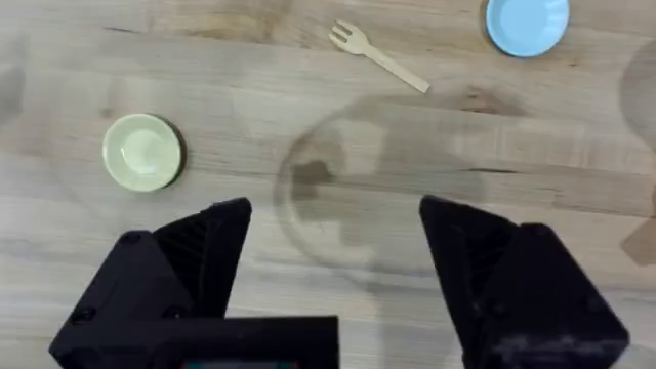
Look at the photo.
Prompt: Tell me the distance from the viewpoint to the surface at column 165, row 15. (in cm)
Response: The image puts the surface at column 165, row 15 at a depth of 37.7 cm.

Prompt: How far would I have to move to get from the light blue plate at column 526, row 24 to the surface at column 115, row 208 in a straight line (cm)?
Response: The direct distance between the light blue plate at column 526, row 24 and the surface at column 115, row 208 works out to 46.5 cm.

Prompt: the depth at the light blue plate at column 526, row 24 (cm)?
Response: From the lens, the light blue plate at column 526, row 24 is about 37.3 cm away.

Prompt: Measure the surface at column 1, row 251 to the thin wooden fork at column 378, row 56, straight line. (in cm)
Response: Taking depth into account, the surface at column 1, row 251 and the thin wooden fork at column 378, row 56 are 45.4 cm apart.

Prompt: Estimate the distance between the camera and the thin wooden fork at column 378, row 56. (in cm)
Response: Relative to the camera, the thin wooden fork at column 378, row 56 sits at a depth of 37.5 cm.

